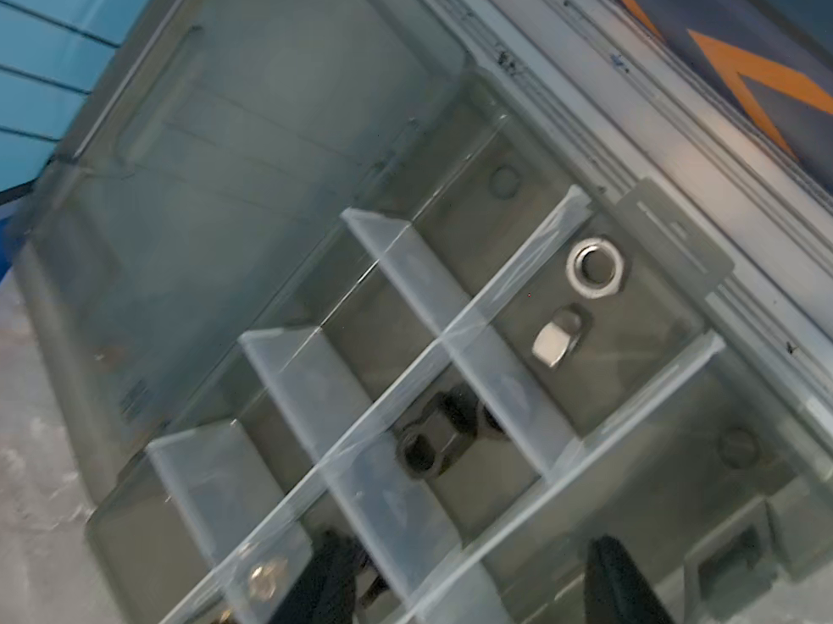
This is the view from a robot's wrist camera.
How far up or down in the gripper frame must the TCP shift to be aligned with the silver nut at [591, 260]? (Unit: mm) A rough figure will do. Shift 31 mm down.
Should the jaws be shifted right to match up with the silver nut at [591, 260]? Yep.
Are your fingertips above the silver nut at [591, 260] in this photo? Nope.
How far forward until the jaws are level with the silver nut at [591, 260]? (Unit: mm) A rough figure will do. It's 158 mm.
